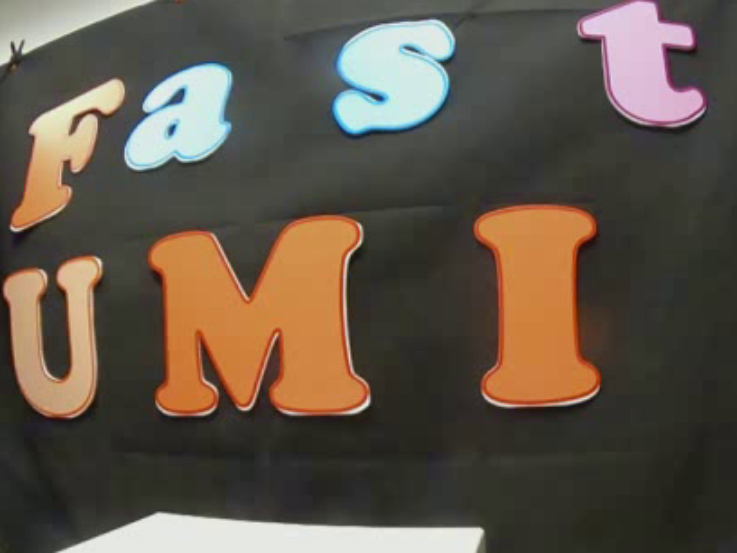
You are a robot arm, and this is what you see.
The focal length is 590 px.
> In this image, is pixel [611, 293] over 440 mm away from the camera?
Yep.
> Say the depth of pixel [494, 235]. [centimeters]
79.2 cm.
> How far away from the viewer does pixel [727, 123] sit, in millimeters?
760 mm.
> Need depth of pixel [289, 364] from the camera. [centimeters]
84.3 cm.
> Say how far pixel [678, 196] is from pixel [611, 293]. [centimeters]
20.1 cm.
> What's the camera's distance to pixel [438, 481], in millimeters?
763 mm.
